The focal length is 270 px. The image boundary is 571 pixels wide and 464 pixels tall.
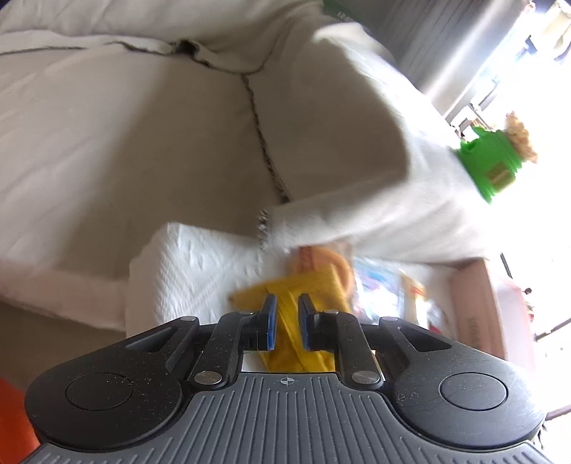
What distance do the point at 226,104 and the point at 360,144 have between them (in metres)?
0.33

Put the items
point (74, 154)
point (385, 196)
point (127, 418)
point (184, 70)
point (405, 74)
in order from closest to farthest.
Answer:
point (127, 418) → point (385, 196) → point (74, 154) → point (184, 70) → point (405, 74)

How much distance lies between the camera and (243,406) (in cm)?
5.1

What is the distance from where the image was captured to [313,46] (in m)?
0.35

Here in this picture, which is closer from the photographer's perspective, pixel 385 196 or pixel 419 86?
pixel 385 196

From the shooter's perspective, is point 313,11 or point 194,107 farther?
point 313,11

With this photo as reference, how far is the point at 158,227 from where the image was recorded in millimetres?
279

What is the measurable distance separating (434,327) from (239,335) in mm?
280

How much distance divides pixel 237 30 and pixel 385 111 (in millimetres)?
540

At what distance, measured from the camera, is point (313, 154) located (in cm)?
29.7

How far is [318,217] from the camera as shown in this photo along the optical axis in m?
0.19

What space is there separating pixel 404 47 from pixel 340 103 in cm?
45.7

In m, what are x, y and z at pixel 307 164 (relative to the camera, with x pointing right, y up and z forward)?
(0.026, 0.084, 0.302)

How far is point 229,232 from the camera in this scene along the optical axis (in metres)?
0.31

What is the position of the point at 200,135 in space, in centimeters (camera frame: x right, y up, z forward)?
(-13.2, 15.5, 37.5)

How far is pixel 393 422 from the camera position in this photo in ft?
0.14

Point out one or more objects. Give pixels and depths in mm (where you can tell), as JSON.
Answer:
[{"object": "grey cover", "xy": [142, 124], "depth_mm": 333}, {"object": "yellow packet", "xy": [286, 303]}]

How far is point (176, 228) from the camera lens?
203mm
